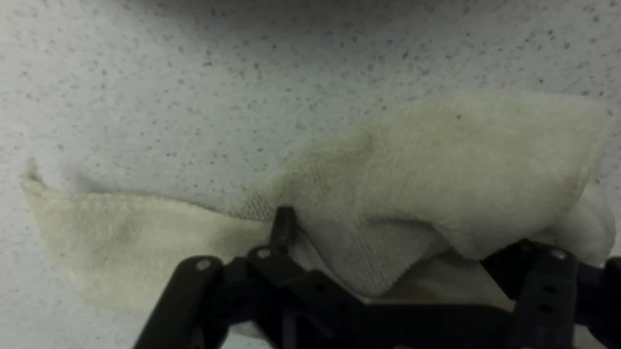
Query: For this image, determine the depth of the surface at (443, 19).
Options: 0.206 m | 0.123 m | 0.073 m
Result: 0.123 m
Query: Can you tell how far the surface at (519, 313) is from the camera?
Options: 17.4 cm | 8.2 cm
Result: 8.2 cm
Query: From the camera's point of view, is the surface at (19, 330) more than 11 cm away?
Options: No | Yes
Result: Yes
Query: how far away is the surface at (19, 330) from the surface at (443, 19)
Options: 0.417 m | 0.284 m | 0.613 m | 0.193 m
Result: 0.284 m
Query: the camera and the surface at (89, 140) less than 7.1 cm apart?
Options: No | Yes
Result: No
